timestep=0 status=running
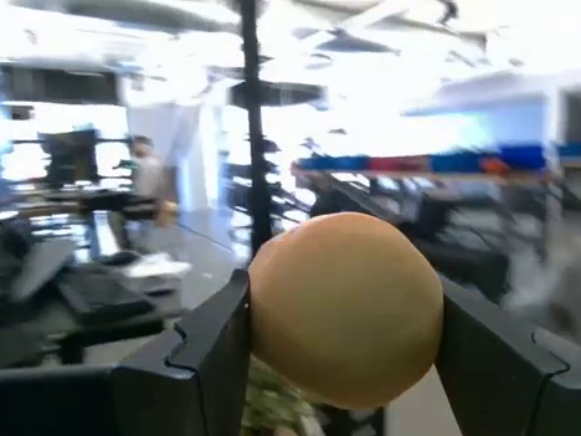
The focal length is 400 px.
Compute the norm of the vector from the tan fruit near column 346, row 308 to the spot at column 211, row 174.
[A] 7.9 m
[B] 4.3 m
B
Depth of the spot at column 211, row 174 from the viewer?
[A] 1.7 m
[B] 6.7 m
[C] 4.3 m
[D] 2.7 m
C
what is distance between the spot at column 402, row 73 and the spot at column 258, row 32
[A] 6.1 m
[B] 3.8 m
B
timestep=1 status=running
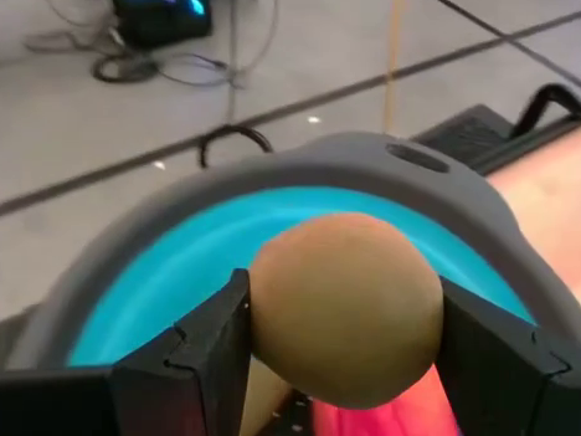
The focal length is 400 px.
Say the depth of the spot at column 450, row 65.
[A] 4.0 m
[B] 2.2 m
B
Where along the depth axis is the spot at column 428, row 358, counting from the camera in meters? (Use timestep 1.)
0.1 m.
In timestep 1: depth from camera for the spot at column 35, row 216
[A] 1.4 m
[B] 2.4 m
A
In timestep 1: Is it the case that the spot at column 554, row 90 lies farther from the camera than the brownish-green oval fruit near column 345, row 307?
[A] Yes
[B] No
A
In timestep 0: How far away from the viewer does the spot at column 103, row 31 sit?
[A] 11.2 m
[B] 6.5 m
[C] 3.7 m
C
